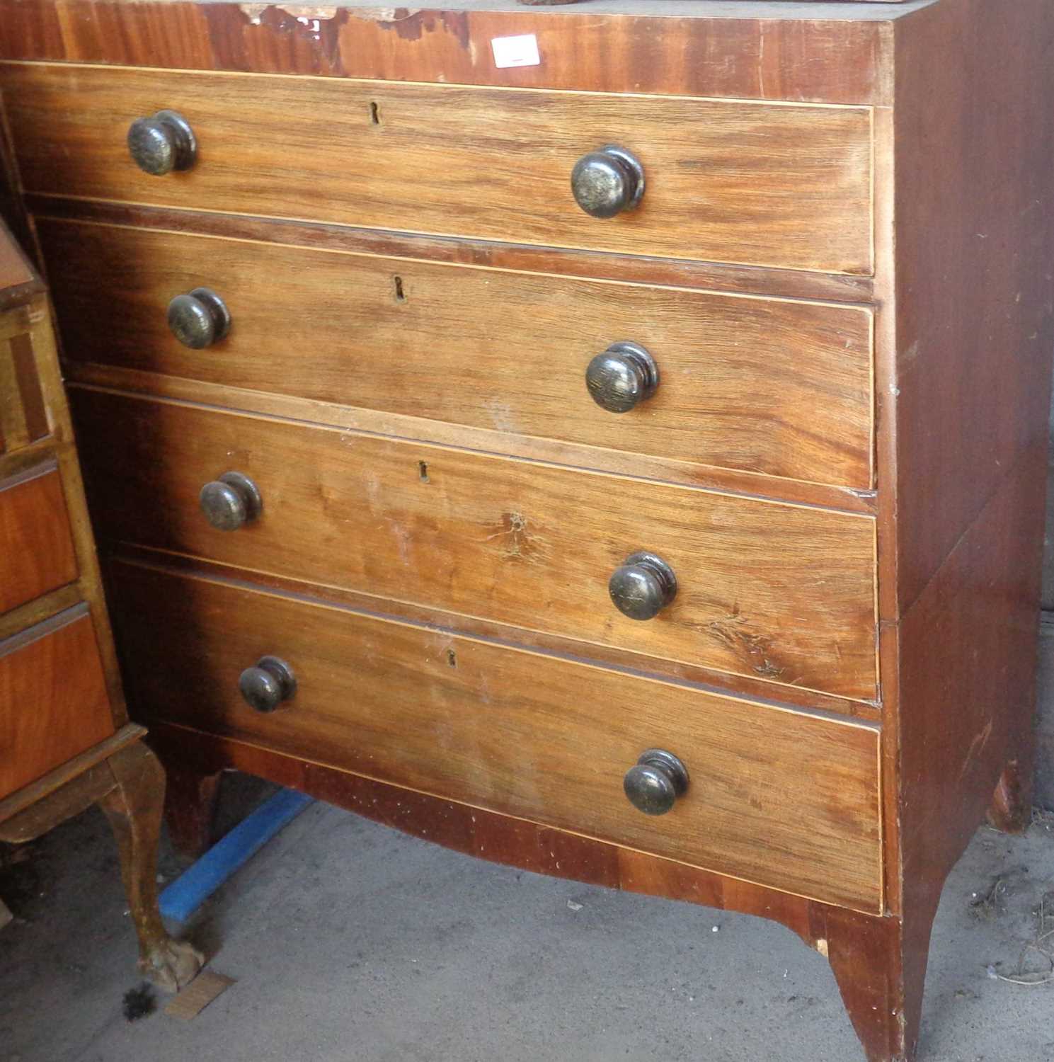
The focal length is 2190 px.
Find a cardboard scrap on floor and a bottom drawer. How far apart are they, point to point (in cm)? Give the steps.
Cardboard scrap on floor: at (197, 994), depth ≈ 250.6 cm
Bottom drawer: at (516, 733), depth ≈ 230.7 cm
Gap across the image ≈ 48.4 cm
Depth gap = 250.6 - 230.7 = 19.9 cm
Total distance = √(gap across the image² + depth gap²) = √(48.4² + 19.9²) = 52.3 cm
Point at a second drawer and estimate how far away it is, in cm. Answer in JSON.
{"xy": [484, 347], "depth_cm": 212.2}
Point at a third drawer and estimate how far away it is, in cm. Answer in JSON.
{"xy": [499, 534], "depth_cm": 220.9}
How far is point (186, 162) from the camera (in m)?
2.19
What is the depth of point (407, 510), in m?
2.26
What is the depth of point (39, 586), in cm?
222.8
